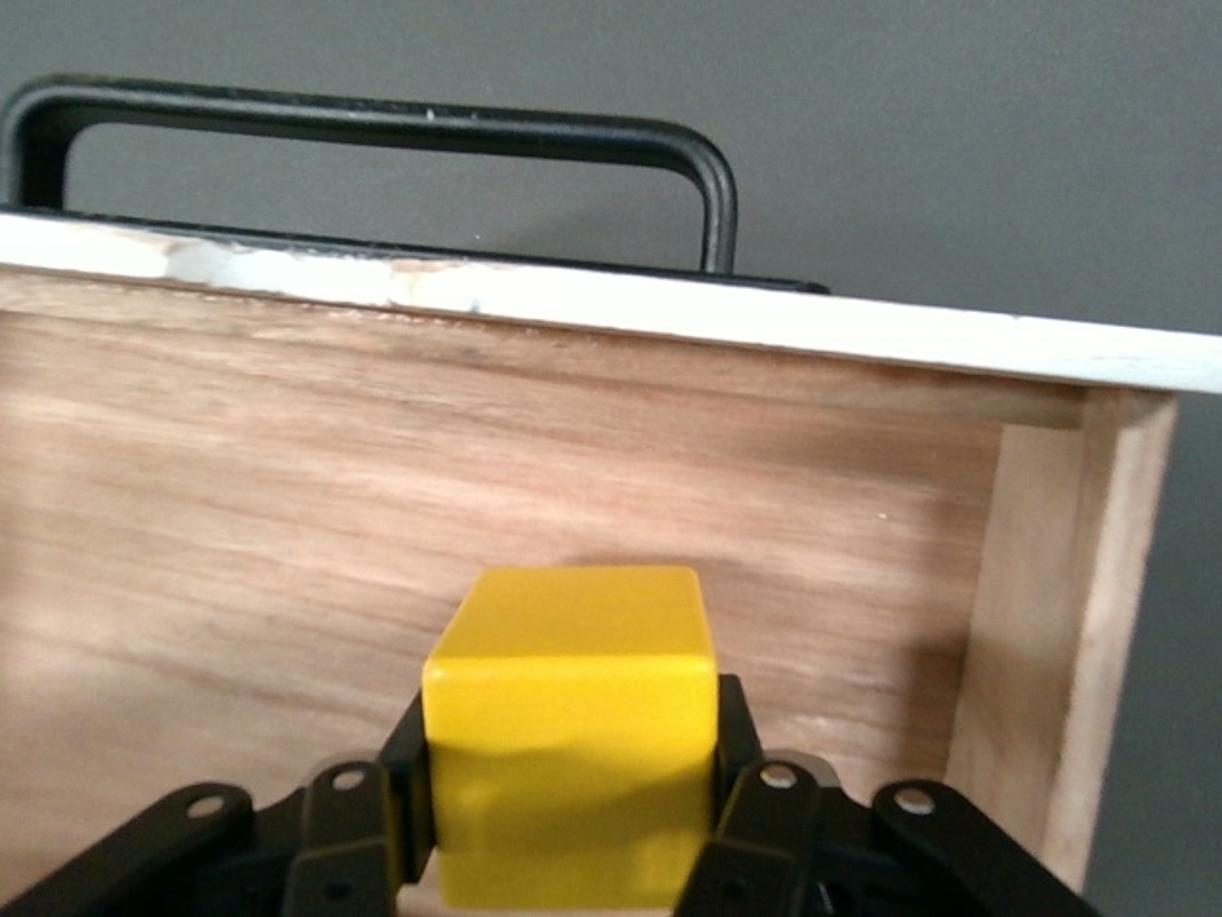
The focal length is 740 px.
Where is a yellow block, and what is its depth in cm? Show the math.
Pixel: (569, 677)
Edge pixels: (426, 738), (715, 738)
Span in pixels = 715 - 426 = 289 px
Actual span ≈ 4.9 cm
Distance from the camera = focal length * actual span / span in pixels = 740 * 4.9 / 289 = 12.5 cm
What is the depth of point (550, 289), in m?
0.124
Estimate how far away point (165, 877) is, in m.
0.096
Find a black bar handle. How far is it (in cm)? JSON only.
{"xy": [52, 109], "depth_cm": 16.3}
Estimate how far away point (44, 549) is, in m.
0.216
